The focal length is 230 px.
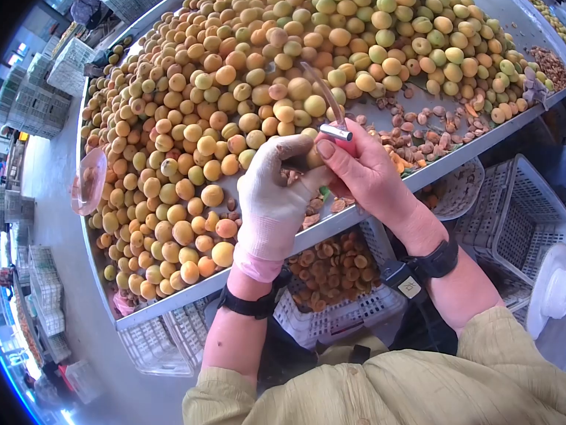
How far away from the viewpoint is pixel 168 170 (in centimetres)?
39.1

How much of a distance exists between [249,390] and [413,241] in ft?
0.93

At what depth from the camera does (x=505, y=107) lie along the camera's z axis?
0.951ft

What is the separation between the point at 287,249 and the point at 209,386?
0.681 ft

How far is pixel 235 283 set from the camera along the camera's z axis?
0.822ft

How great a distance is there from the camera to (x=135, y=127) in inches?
16.40

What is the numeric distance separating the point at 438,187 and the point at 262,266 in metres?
0.71

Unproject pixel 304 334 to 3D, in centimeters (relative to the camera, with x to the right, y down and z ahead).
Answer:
(5.4, 35.7, 59.7)

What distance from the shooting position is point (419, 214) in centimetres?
20.9

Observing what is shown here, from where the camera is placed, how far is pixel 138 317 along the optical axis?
0.39m

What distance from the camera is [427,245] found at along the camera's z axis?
0.21 metres

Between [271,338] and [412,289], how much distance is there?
0.778 feet

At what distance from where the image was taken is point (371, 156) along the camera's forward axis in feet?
0.66

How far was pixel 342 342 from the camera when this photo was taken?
17.98 inches

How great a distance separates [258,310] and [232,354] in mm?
76

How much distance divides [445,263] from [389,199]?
106mm

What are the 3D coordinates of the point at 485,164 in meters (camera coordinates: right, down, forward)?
(0.811, -0.201, 0.632)

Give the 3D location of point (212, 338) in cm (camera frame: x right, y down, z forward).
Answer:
(-9.7, 16.2, 25.5)
